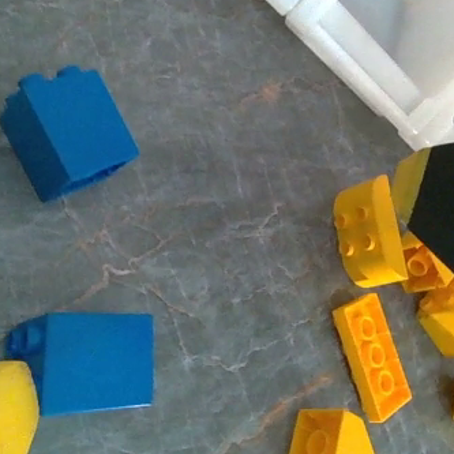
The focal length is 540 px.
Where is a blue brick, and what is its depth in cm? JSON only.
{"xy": [67, 132], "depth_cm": 19.7}
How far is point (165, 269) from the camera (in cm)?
24.3
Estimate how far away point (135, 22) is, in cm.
27.3
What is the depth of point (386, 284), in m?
0.345
